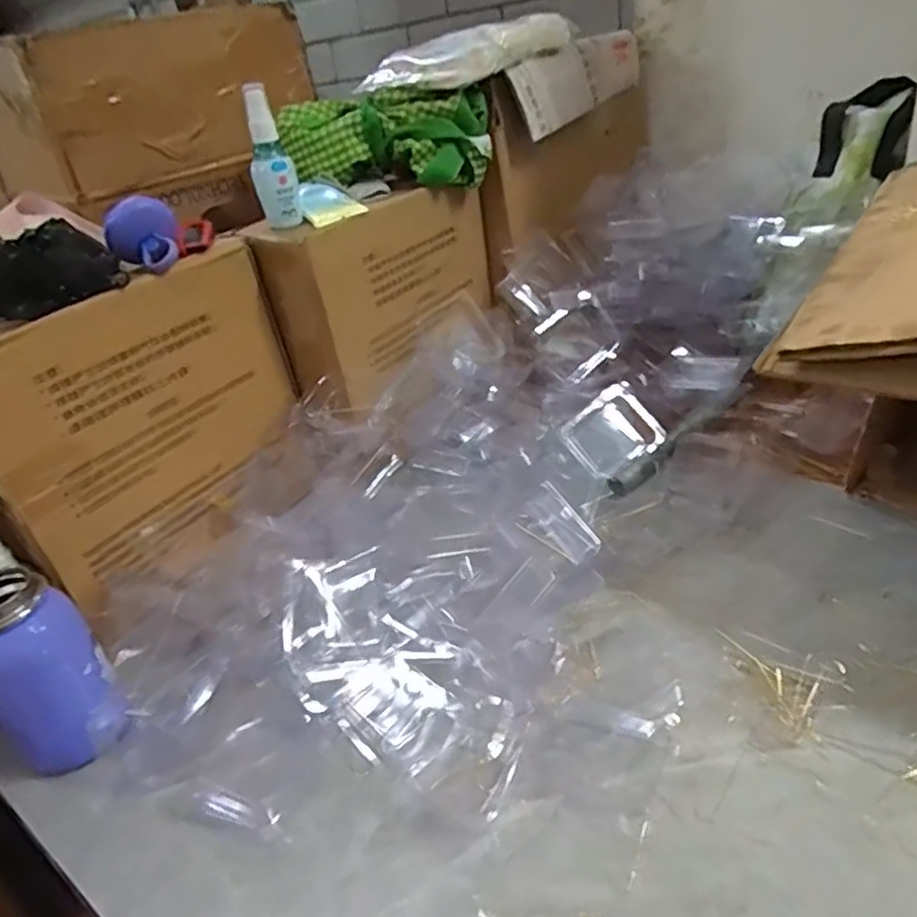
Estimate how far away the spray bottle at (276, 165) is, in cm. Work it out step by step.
Opposite edges: (244, 84), (292, 228)
Real span ≈ 13.9 cm
Span in the image = sqrt((292 - 244)^2 + (228 - 84)^2) = 152 px
Focal length ≈ 680 px
Depth = focal length * real span / span in the image = 680 * 13.9 / 152 = 62.2 cm
